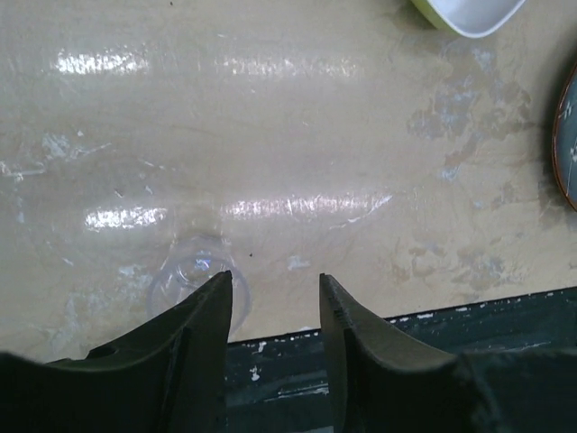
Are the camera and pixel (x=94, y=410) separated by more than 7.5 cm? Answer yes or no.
No.
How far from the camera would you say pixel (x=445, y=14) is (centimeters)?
27.3
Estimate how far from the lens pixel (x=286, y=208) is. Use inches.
11.5
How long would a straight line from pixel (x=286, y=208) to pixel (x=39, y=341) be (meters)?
0.222
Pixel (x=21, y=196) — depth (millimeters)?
245
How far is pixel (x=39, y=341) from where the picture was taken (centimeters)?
27.4
